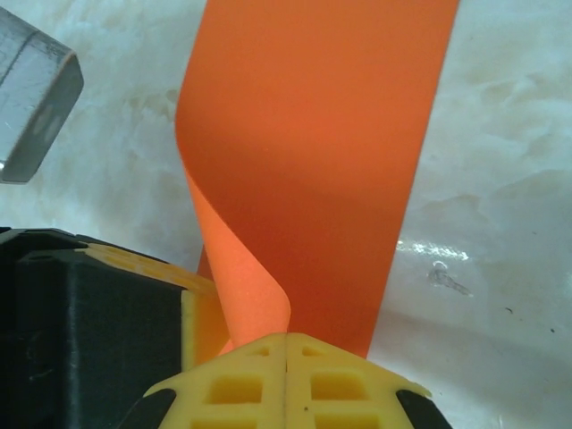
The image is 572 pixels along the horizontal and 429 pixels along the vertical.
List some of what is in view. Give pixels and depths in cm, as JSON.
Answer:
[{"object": "paper", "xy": [313, 134], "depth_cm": 15.9}]

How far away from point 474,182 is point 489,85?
36mm

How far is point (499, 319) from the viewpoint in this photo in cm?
11.6

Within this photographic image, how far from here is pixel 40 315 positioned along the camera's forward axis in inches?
3.62

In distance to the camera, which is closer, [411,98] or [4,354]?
[4,354]

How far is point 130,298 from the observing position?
10.0 cm

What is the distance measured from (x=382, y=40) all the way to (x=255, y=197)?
0.292ft

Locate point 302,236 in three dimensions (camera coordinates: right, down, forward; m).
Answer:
(0.007, 0.008, 0.156)

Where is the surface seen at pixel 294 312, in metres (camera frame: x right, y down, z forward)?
(0.004, 0.041, 0.154)

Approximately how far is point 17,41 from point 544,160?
15.6 cm

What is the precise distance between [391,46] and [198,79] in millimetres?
108

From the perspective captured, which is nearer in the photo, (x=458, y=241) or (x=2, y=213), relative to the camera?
(x=458, y=241)

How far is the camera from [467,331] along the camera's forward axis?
0.396ft

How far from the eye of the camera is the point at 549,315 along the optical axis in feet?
0.361

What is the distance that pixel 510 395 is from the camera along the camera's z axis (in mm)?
113

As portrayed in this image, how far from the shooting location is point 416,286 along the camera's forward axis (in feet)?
0.428

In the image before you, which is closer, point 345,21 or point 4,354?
point 4,354

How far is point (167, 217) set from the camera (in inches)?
7.89
